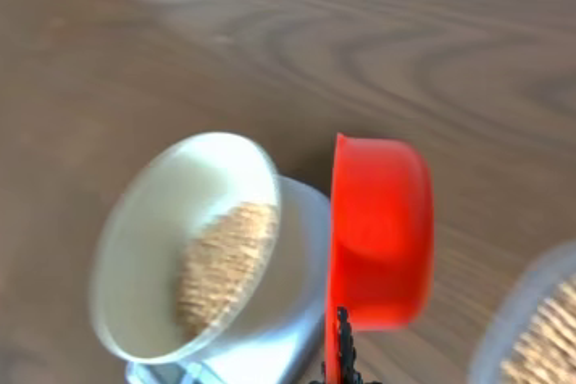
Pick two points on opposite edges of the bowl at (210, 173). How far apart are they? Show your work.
Actual size ≈ 16.8 cm
Opposite edges: (129, 359), (241, 135)
Apparent size = sqrt((241 - 129)^2 + (359 - 135)^2) = 250 px
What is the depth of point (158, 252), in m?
0.428
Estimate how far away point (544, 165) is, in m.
0.347
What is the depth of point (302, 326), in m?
0.375
